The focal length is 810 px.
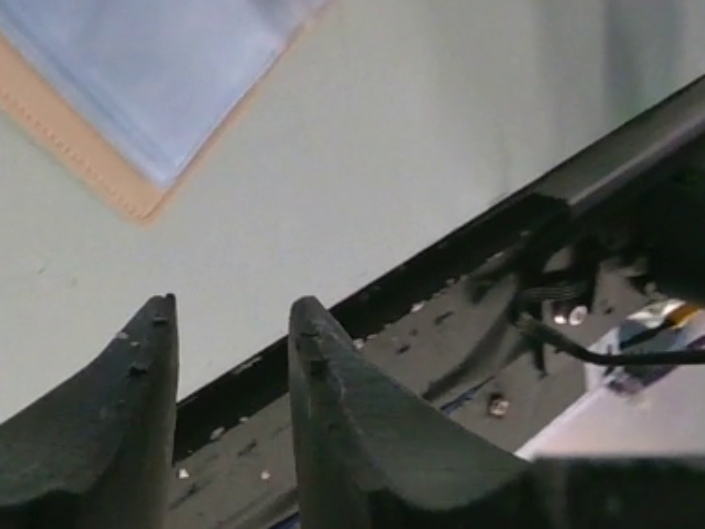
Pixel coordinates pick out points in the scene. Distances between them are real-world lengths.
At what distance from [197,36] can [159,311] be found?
12.1 cm

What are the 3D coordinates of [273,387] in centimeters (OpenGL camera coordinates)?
(-3.0, -4.6, -30.1)

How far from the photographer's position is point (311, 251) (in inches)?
11.36

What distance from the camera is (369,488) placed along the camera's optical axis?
6.8 cm

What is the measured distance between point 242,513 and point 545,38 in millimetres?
224

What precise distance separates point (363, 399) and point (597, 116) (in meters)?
0.312

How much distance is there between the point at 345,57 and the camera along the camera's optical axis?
0.884 feet

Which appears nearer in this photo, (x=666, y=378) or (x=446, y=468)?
(x=446, y=468)

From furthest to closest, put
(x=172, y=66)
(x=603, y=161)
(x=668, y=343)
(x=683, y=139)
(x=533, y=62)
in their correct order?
(x=668, y=343)
(x=683, y=139)
(x=603, y=161)
(x=533, y=62)
(x=172, y=66)

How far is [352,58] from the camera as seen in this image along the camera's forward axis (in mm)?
272

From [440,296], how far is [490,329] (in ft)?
0.142

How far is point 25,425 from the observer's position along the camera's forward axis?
0.281ft

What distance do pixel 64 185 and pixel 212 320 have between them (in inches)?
2.91

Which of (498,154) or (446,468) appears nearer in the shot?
(446,468)

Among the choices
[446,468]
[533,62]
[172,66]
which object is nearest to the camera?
[446,468]

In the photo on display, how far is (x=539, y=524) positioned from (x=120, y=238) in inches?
8.34

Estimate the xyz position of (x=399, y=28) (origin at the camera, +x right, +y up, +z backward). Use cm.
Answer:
(1.5, 8.3, -28.2)

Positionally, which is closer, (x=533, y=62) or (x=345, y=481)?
(x=345, y=481)

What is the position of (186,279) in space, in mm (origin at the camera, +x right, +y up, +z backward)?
(-54, -5, -257)

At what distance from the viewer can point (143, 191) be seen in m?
0.235

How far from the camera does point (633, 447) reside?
516 millimetres

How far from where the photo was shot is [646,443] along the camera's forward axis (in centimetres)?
52.7

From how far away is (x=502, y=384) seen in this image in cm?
39.1
